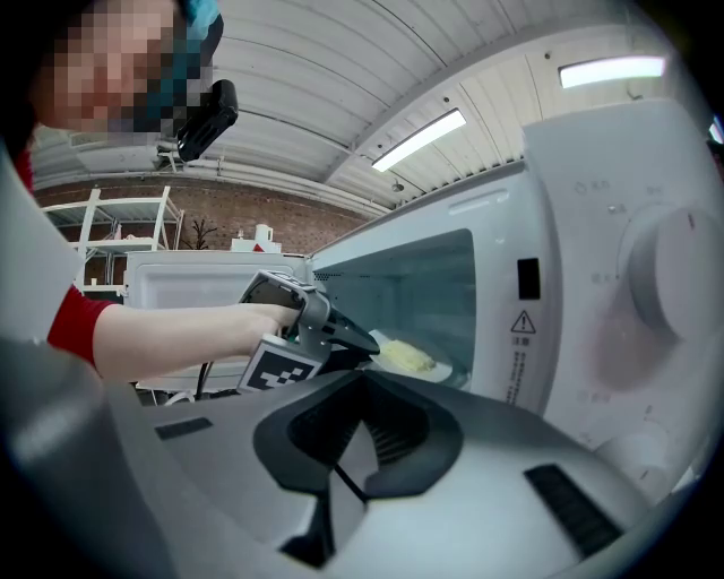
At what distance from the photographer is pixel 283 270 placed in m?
0.281

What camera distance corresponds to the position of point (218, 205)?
1.704 meters

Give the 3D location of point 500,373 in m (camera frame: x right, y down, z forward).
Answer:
(0.080, 0.051, 0.077)

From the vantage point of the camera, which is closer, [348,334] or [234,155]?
[348,334]

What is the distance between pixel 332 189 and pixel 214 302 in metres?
2.521

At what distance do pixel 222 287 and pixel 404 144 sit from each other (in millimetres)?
1973

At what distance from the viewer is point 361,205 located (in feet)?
9.085

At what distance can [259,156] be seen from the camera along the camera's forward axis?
5.854ft

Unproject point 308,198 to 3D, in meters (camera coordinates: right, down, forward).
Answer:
(-0.860, -1.403, 2.468)

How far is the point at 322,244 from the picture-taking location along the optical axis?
8.629 ft

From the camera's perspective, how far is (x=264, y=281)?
0.575 ft

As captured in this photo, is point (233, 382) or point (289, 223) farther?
point (289, 223)

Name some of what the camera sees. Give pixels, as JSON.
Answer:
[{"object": "plate", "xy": [441, 371]}]

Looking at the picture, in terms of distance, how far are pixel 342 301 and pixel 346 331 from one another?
157mm

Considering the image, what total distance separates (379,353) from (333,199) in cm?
279.5

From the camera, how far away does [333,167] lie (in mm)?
2134

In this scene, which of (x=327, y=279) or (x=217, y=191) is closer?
(x=327, y=279)

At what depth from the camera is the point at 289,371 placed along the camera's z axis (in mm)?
135
